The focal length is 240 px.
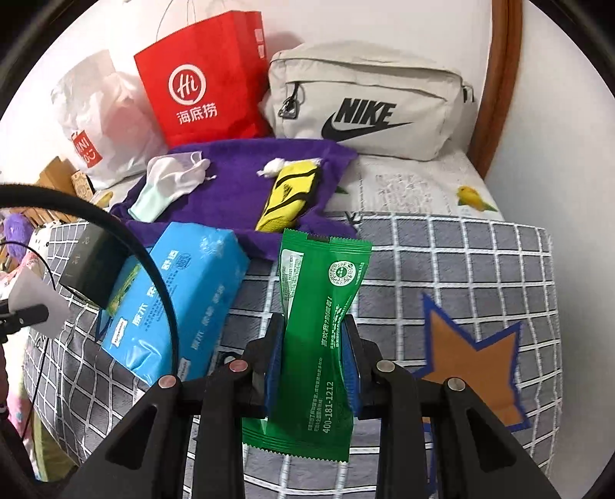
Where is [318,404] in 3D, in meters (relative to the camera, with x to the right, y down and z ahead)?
(0.003, 0.065, 0.093)

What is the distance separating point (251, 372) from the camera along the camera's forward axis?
0.249ft

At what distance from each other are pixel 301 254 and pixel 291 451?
105mm

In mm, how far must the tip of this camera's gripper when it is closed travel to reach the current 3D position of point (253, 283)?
124

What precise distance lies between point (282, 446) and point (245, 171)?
14.01 inches

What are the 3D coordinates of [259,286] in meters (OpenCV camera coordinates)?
(-0.054, 0.026, 0.233)

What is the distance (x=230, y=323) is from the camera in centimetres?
21.3

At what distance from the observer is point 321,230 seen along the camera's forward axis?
22.5 cm

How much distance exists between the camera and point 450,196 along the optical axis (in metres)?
0.293

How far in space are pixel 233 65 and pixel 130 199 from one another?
27.8cm

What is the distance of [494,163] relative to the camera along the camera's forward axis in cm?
41.8

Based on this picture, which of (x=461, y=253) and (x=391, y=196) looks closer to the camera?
(x=461, y=253)

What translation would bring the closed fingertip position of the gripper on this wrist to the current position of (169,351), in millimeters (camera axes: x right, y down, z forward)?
(-108, 31, 15)

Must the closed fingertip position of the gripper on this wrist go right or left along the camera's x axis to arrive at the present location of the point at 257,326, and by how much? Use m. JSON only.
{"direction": "left", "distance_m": 0.052}

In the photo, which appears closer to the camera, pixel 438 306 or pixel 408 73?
pixel 438 306

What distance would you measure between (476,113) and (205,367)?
2.286 ft

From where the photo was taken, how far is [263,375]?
0.243 ft

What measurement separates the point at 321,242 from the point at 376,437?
15.3cm

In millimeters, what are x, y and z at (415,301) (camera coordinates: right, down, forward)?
(99, 39, 211)

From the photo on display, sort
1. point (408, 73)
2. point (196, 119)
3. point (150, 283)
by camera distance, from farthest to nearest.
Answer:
point (196, 119)
point (408, 73)
point (150, 283)

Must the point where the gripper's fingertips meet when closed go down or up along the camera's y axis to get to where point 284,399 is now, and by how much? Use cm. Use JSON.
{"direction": "down", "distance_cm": 2.6}

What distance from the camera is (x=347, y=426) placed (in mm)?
88

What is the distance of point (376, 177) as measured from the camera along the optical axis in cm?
32.4

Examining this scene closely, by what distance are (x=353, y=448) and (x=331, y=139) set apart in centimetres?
38.8

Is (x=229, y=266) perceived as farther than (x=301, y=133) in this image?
No

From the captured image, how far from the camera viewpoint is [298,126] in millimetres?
330

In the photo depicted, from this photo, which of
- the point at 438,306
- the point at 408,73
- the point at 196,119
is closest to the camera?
the point at 438,306
